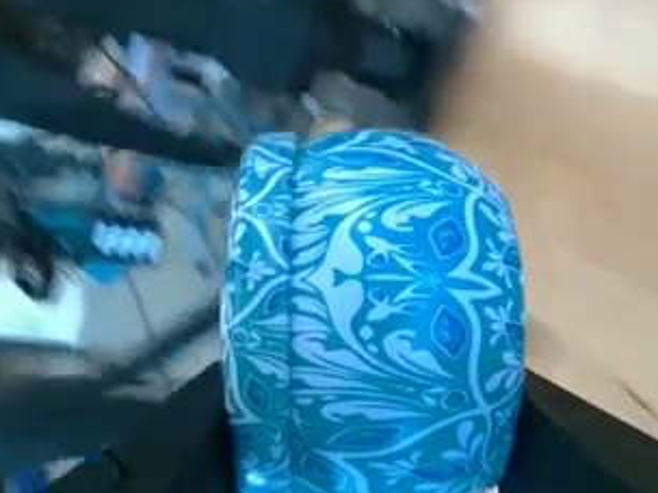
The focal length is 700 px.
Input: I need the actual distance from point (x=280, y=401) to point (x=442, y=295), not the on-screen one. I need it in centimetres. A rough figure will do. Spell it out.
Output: Two centimetres.
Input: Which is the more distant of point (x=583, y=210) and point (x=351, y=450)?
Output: Point (x=583, y=210).
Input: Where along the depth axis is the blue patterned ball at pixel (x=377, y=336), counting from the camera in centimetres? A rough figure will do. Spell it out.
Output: Eight centimetres.
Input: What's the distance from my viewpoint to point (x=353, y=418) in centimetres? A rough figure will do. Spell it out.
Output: Eight centimetres.
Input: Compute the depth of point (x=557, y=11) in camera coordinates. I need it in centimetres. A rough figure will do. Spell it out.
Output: Forty-six centimetres.
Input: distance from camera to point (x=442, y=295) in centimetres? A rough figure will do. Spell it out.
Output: Eight centimetres.
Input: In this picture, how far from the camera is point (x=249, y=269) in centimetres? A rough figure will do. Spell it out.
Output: Eight centimetres.
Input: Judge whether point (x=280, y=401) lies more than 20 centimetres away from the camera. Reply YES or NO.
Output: NO.
